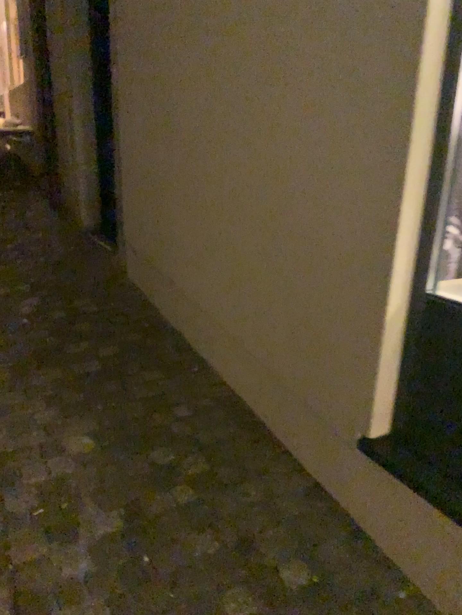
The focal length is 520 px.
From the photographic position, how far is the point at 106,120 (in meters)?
4.31

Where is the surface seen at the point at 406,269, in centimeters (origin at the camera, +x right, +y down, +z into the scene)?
(47, -8, 137)

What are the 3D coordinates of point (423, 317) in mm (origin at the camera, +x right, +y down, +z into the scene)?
(517, 44, 1382)

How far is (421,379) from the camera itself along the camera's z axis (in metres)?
1.42

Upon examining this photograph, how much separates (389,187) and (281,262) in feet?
1.92

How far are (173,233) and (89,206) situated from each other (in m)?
2.35

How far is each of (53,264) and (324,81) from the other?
2.73m

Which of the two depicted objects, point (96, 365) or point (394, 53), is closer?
point (394, 53)

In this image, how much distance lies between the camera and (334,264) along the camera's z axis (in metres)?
1.60

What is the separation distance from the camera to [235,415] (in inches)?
85.4

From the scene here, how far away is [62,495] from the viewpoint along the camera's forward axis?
5.58 ft

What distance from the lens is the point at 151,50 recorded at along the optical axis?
2680 millimetres

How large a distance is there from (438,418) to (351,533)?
0.48 m

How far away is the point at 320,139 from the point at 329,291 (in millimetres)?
466

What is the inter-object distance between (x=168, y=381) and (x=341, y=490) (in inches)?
38.1

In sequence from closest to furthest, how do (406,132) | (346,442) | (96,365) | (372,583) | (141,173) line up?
(406,132) → (372,583) → (346,442) → (96,365) → (141,173)

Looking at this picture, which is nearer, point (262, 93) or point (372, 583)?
point (372, 583)

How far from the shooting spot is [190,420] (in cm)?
211

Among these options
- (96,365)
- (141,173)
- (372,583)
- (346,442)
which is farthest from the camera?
(141,173)

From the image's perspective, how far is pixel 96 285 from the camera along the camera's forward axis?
3.37 m

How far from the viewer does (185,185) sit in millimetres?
2508

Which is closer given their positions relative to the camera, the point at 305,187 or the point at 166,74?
the point at 305,187

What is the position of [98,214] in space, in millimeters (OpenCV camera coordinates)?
(-1173, -778, 4621)
